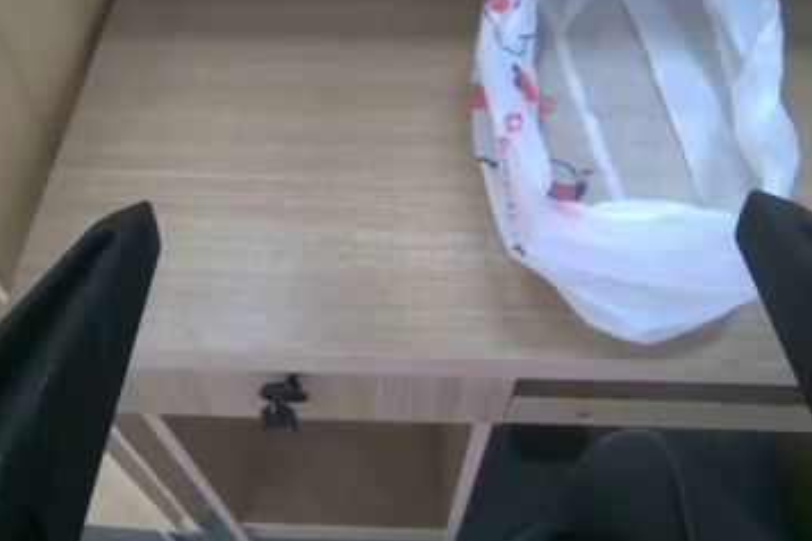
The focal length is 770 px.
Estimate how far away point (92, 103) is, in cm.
54.6
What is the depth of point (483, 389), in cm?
51.1
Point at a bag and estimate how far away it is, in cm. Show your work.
Position in the image: (635, 128)
Opposite edges: (473, 143), (782, 103)
Size in pixels = √((782 − 473)² + (143 − 103)²) = 312 px
Real size ≈ 19.5 cm
Depth = focal length × real size ÷ size in pixels = 770 × 19.5 ÷ 312 = 48.1 cm
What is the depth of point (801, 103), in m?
0.543
